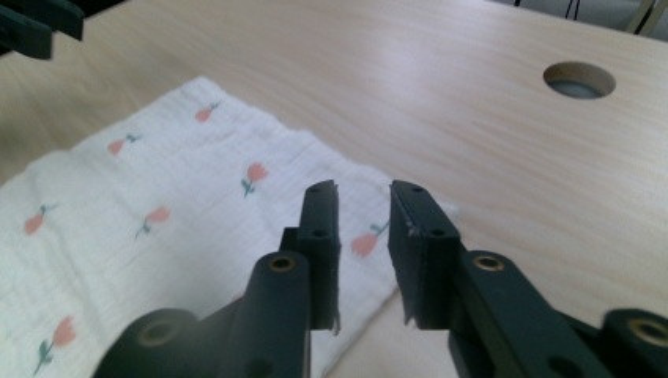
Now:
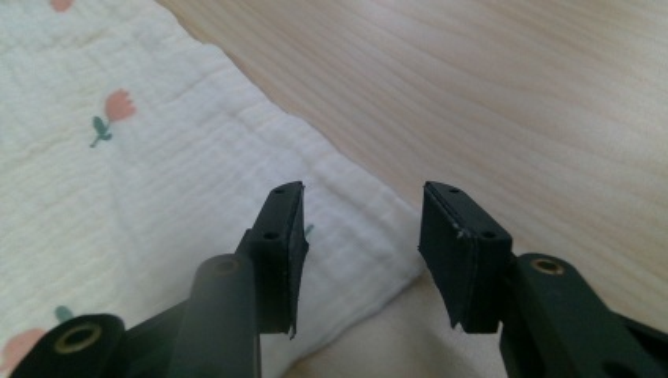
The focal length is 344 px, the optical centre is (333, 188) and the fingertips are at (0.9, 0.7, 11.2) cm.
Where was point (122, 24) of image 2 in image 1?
[243, 125]
